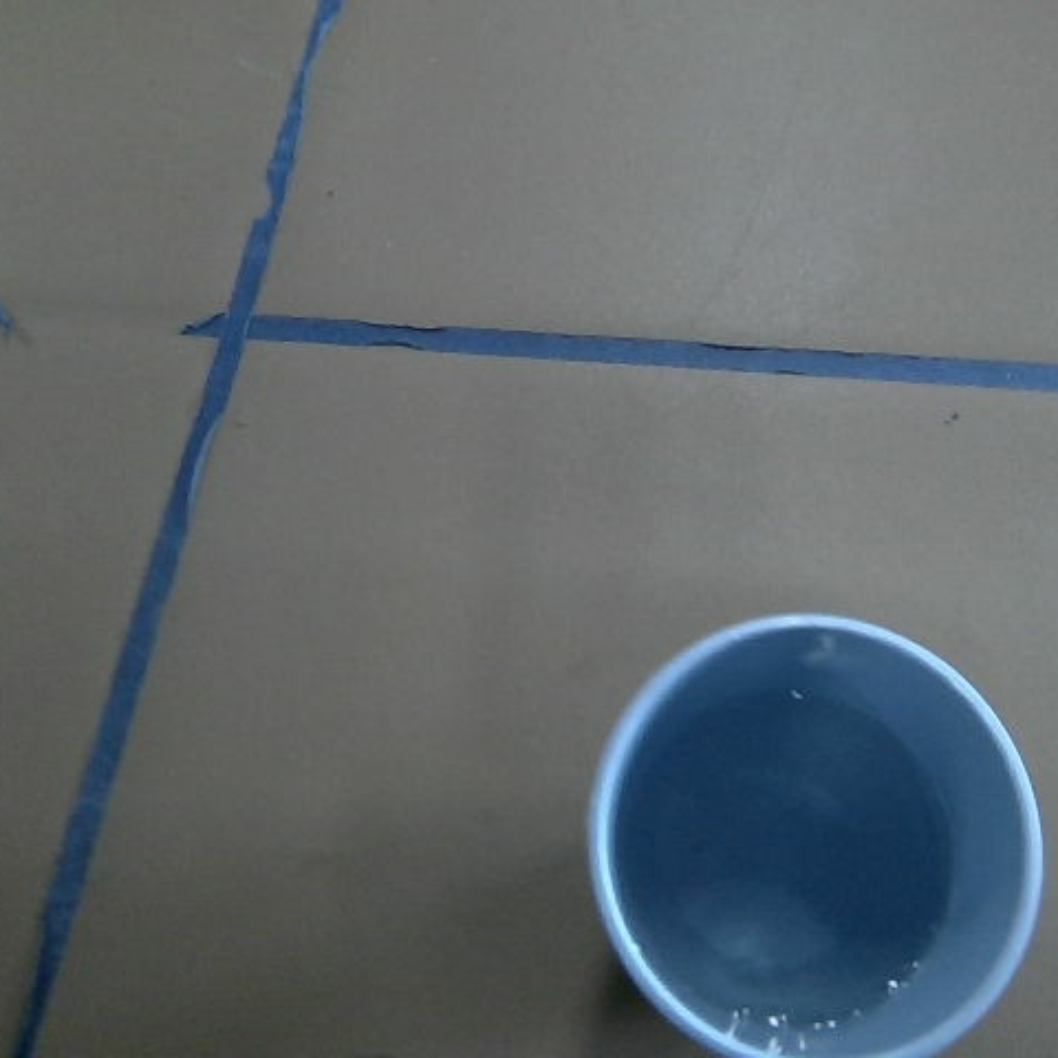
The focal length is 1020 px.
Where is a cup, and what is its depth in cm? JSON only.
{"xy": [818, 825], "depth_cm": 26.9}
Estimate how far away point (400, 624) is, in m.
0.304
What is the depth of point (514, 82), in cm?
38.3
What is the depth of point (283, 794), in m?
0.287
